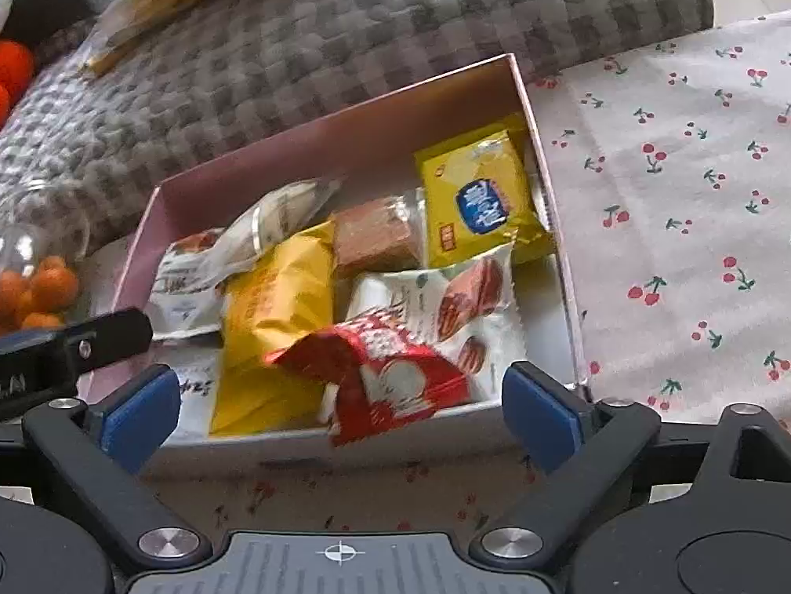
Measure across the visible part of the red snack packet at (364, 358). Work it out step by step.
Real size ~ 4.0 cm
Opposite edges: (350, 320), (390, 428)
Size in pixels = sqrt((390 - 350)**2 + (428 - 320)**2) = 115 px
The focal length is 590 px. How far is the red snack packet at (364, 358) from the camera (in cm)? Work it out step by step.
Distance = focal length * real size / size in pixels = 590 * 4.0 / 115 = 20.5 cm
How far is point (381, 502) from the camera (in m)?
0.223
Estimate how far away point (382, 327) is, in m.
0.207
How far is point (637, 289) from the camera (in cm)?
22.8
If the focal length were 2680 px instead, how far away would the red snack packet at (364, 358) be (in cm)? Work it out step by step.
Distance = focal length * real size / size in pixels = 2680 * 4.0 / 115 = 93.2 cm
